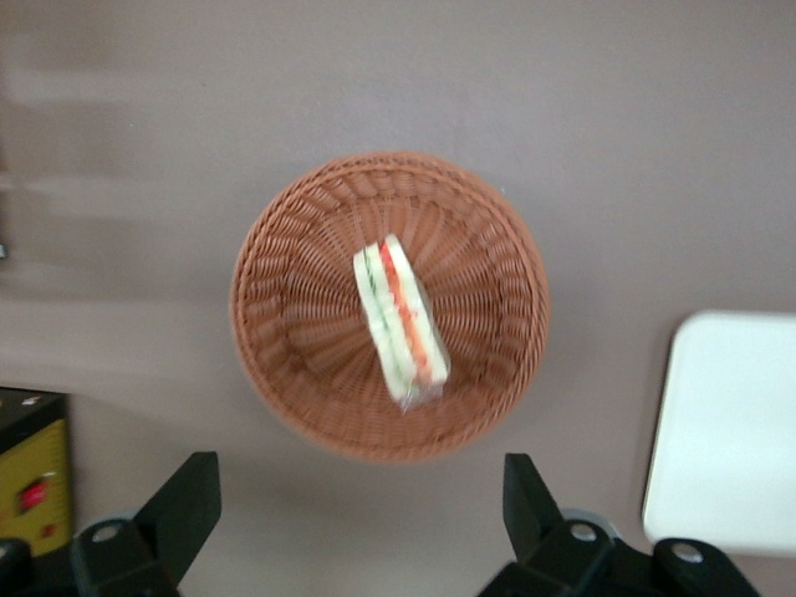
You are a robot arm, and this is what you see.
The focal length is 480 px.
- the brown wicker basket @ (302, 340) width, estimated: 28.9 centimeters
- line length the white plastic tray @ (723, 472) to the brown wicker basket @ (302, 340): 47.9 centimeters
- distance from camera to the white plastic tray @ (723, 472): 52.6 centimeters
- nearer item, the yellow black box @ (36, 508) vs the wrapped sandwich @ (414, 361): The wrapped sandwich
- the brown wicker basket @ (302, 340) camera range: 49.6 centimeters
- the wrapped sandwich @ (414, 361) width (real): 5.3 centimeters
